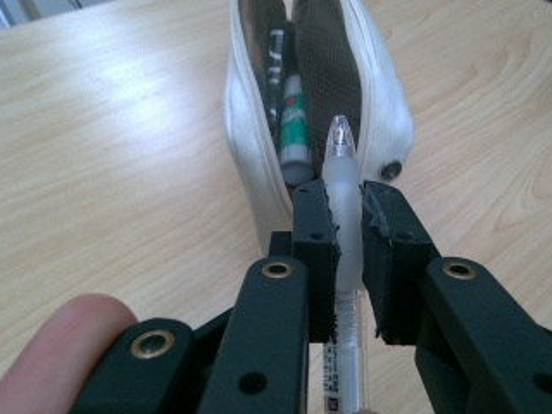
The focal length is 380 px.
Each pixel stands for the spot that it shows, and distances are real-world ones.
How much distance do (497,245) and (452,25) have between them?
0.290 metres

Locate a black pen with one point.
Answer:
(275, 59)

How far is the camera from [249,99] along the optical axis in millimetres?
155

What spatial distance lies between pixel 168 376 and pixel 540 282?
0.227m

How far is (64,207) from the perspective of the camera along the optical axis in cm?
25.5

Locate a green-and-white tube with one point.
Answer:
[294, 121]

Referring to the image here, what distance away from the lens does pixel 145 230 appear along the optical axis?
0.241m

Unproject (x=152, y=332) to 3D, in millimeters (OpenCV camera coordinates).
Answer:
(-20, 21, 64)

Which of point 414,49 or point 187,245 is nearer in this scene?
point 187,245

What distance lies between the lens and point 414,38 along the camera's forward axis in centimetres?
38.0

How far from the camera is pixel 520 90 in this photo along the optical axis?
319mm

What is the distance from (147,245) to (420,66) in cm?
29.0

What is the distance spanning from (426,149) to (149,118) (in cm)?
22.1

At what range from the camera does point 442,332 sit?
0.224 feet

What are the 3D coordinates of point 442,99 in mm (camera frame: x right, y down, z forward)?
(145, -94, 314)

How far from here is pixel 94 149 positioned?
0.949ft

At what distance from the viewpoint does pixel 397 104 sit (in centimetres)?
15.6

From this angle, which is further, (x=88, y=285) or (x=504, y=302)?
(x=88, y=285)

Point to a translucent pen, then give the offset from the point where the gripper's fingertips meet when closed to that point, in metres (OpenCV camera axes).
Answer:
(340, 173), offset (0.002, -0.018, 0.006)

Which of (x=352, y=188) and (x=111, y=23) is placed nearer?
(x=352, y=188)
